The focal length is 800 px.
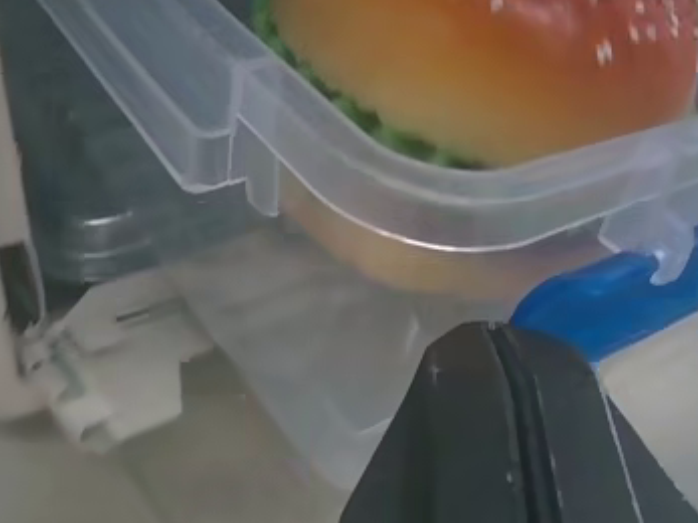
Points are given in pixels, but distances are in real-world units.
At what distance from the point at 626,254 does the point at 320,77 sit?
6.6cm

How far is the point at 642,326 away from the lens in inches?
4.69

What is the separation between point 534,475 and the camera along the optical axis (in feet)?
0.207

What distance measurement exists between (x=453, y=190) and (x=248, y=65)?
0.035 metres

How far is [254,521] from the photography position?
0.165m

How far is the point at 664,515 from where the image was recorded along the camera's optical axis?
6.2 centimetres

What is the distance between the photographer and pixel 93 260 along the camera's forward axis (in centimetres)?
15.8

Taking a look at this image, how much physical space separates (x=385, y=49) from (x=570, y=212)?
52 mm

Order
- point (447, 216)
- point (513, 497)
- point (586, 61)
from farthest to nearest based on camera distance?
1. point (586, 61)
2. point (447, 216)
3. point (513, 497)

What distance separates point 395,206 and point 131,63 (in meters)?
0.052

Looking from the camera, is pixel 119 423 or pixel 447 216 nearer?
pixel 447 216

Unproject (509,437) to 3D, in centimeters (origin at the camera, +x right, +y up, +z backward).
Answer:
(1.4, -1.5, -6.7)

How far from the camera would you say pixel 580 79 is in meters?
0.136

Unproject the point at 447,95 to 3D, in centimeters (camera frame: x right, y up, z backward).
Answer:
(1.7, 2.8, -13.6)

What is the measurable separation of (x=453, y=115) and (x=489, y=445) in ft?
0.269

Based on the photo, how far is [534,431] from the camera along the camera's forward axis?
2.64 inches

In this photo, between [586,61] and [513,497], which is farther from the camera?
[586,61]

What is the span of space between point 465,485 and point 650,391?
0.532ft

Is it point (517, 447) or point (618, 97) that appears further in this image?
point (618, 97)

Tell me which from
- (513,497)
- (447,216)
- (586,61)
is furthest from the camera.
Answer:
(586,61)

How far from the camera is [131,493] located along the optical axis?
0.169 metres

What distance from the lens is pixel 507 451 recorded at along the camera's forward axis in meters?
0.065

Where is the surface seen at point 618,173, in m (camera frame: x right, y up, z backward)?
(0.037, 0.012, -0.106)
